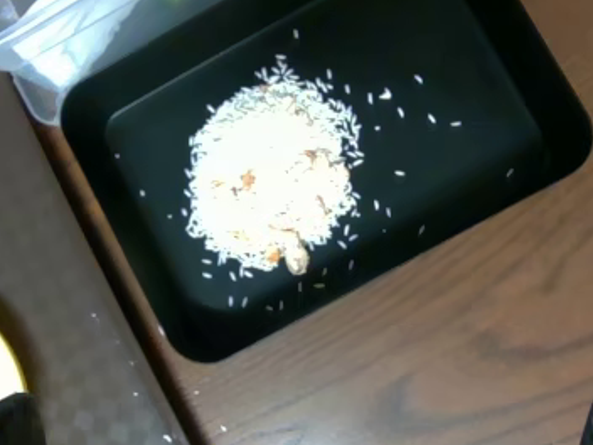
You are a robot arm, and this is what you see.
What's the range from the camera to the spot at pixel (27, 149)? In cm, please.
36.9 centimetres.

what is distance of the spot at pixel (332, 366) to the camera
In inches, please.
13.5 inches.

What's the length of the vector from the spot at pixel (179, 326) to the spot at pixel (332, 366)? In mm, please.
99 millimetres.

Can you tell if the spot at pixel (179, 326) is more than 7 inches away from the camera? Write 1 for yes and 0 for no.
1

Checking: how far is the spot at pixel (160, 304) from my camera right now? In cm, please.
33.6 centimetres.

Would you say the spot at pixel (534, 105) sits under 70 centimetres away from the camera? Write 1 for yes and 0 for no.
1

